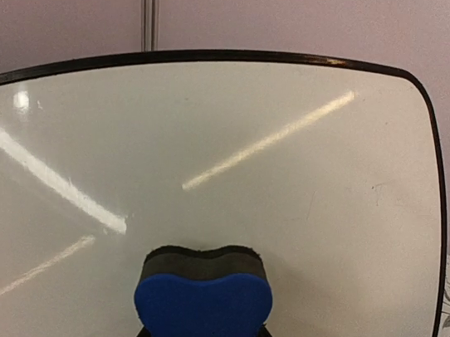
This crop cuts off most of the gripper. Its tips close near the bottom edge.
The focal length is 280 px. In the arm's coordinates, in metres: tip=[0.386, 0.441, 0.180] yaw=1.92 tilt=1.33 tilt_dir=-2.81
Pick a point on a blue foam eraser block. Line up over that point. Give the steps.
Blue foam eraser block: pixel (202, 312)
Going straight down, the gripper lands at: (202, 330)
Gap right in the image ≈ -0.002 m
Gap up in the image ≈ -0.007 m (measured parallel to the ground, though from here the point appears above the landing spot)
Image right, in the arm's axes = (cos(yaw), sin(yaw)) = (cos(1.92), sin(1.92)) = (-0.342, 0.940)
Image up, in the arm's axes = (-sin(yaw), cos(yaw)) = (-0.940, -0.342)
Move = gap right × image right + gap up × image up = -0.002 × (-0.342, 0.940) + (-0.007) × (-0.940, -0.342) = (0.007, 0.001) m
New position = tip + move = (0.386, 0.441) + (0.007, 0.001) = (0.393, 0.442) m
Distance to move = √(0.007² + 0.001²) = 0.007 m
Already lined up (within 0.02 m)? 0.007 < 0.02, so yes
